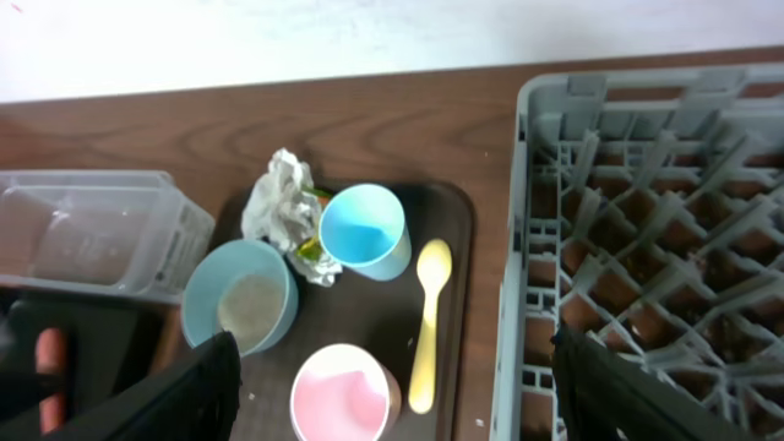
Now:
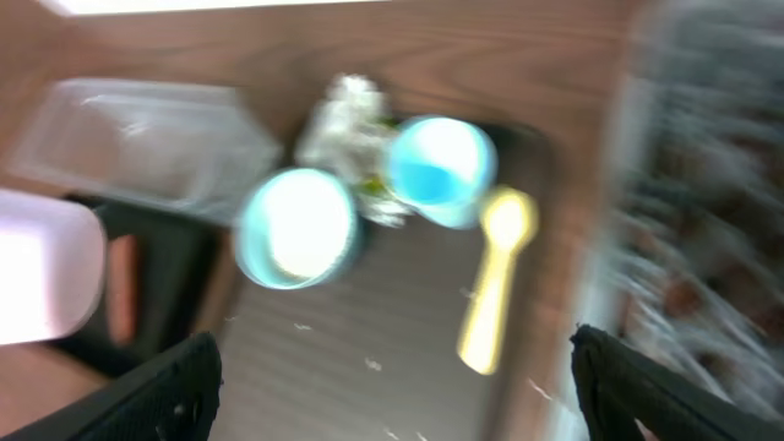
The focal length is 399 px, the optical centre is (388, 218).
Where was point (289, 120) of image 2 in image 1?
[224, 194]
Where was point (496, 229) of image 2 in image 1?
[425, 278]
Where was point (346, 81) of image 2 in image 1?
[275, 155]
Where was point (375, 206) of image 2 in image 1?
[312, 268]
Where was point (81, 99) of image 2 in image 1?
[3, 190]
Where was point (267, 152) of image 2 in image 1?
[206, 227]
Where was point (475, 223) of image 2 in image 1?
[406, 274]
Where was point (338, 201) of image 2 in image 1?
[276, 267]
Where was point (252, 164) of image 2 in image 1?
[191, 240]
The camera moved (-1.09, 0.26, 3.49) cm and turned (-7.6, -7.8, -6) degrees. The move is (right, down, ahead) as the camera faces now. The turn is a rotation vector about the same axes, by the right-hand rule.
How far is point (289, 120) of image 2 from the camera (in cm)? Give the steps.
Same point in image 1: (224, 194)
Lens distortion: small
Without the rotation = (224, 194) rotated by (7.6, 7.8, 6) degrees = (288, 129)
Disparity in y = 129 - 120 = 9 px, too small to triangulate
Estimated depth ~ 49.1 cm
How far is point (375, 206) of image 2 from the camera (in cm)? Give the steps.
Same point in image 1: (312, 268)
Lens distortion: small
Without the rotation = (312, 268) rotated by (7.6, 7.8, 6) degrees = (366, 209)
Disparity in x = 366 - 375 = -9 px, too small to triangulate
Estimated depth ~ 38.2 cm
